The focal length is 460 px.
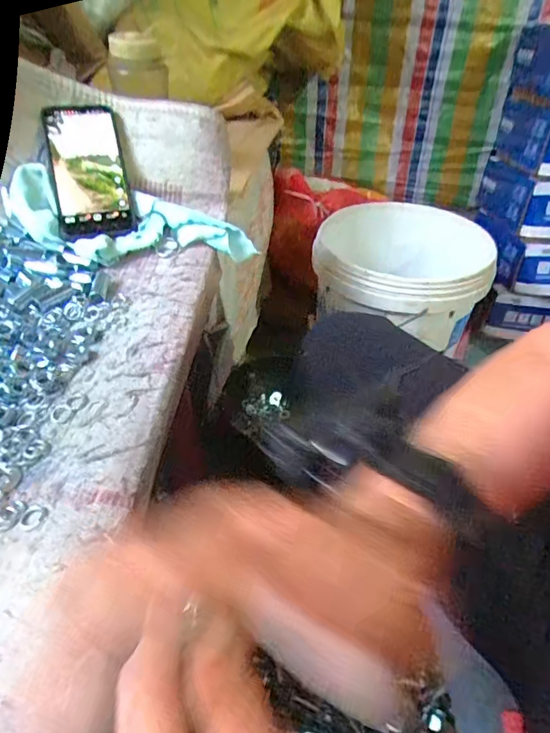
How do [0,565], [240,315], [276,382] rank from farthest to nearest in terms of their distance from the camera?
[276,382] → [240,315] → [0,565]

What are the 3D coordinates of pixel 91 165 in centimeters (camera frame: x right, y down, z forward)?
(-19.5, -21.3, 48.4)

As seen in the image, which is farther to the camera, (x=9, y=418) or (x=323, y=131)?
(x=323, y=131)

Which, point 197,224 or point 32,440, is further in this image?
point 197,224

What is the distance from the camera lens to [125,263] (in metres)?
0.449

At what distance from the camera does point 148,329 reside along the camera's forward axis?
1.220ft

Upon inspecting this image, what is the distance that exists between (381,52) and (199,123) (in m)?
0.921

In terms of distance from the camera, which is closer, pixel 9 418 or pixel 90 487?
pixel 90 487

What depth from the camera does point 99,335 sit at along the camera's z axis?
1.220 ft

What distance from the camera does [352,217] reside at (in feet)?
2.849

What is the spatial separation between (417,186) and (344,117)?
280 mm

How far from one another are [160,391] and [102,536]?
110 millimetres

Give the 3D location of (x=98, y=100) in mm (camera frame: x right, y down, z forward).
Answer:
(-195, -294, 504)

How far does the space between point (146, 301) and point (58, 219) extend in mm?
153

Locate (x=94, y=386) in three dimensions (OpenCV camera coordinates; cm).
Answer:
(-13.0, 1.5, 33.0)

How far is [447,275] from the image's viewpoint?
919 mm

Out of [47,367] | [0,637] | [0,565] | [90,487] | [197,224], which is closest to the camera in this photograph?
[0,637]

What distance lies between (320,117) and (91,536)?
125.3 centimetres

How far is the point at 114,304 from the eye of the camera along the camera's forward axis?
40.0 centimetres

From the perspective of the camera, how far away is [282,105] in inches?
42.39

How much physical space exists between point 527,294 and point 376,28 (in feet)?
2.606

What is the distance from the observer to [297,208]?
36.02 inches

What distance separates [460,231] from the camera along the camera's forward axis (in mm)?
854
